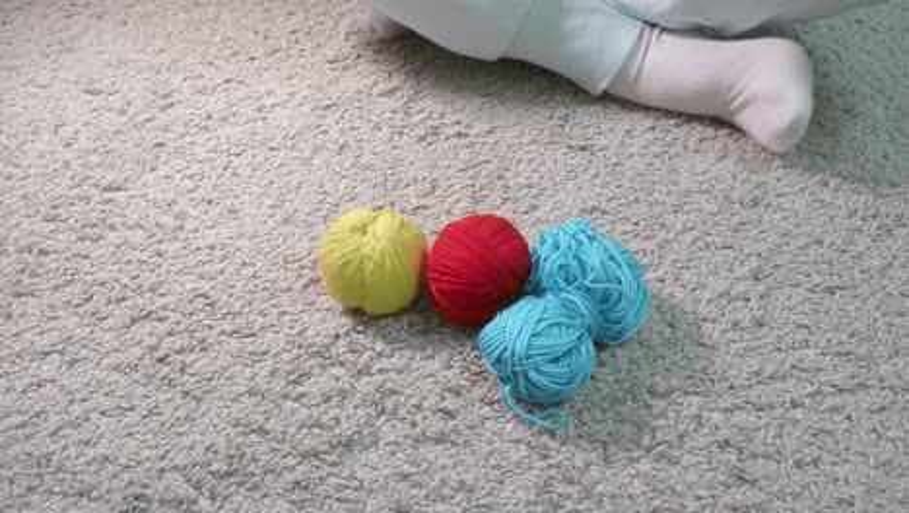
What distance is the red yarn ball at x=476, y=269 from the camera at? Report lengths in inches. 31.8
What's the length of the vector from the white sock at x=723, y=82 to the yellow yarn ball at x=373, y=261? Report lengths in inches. 12.0
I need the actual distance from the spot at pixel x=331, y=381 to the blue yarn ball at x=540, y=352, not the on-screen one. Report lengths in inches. 5.2
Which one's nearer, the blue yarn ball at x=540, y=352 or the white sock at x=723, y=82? blue yarn ball
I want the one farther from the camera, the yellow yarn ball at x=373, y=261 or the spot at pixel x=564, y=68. spot at pixel x=564, y=68
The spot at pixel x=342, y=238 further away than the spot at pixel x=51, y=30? no
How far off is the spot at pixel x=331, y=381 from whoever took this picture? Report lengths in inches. 32.3
